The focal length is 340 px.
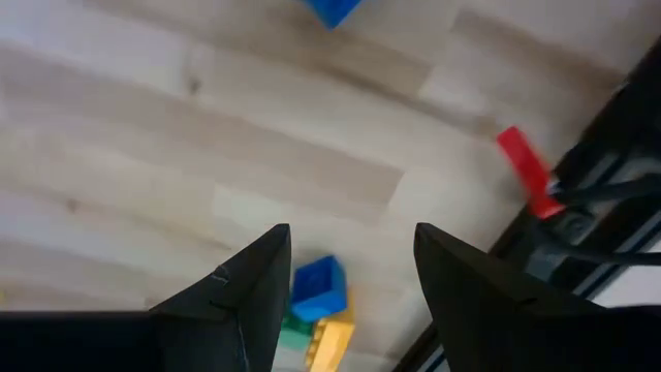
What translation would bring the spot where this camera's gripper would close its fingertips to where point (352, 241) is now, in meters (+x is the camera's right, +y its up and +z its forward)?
(0.005, -0.019, 0.117)

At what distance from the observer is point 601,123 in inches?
6.86

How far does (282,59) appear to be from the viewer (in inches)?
6.46

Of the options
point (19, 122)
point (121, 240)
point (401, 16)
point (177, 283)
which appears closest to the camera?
point (401, 16)

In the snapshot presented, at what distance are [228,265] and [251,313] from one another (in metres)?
0.01

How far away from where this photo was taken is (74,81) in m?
0.17

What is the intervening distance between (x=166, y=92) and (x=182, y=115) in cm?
1.4

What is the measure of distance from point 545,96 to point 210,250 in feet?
0.73

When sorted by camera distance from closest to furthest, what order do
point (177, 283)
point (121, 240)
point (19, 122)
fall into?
point (19, 122) < point (121, 240) < point (177, 283)

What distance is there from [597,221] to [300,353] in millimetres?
245

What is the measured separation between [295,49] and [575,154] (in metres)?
0.16

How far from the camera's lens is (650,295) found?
24.4 centimetres

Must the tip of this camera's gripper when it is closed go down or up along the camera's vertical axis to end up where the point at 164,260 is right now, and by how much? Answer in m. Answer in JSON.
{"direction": "down", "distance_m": 0.035}

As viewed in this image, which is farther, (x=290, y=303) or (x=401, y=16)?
(x=290, y=303)

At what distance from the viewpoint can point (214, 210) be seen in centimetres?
21.4

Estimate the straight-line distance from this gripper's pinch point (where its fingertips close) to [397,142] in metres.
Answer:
0.09

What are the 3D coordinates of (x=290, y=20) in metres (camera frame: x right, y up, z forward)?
(-0.018, 0.076, 0.155)

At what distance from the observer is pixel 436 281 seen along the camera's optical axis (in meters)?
0.09

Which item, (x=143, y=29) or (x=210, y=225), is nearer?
(x=143, y=29)

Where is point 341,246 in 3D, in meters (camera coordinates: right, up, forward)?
(0.008, -0.042, 0.229)

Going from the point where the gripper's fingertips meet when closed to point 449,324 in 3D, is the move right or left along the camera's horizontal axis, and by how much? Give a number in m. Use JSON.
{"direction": "right", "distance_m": 0.020}

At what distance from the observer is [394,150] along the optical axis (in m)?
0.19

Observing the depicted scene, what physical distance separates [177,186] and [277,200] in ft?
0.20

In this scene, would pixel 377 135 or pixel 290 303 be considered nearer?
pixel 377 135

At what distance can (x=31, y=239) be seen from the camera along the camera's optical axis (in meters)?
0.23

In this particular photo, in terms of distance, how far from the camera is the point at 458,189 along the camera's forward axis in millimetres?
203

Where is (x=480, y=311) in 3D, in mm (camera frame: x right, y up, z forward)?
(32, -27, 70)
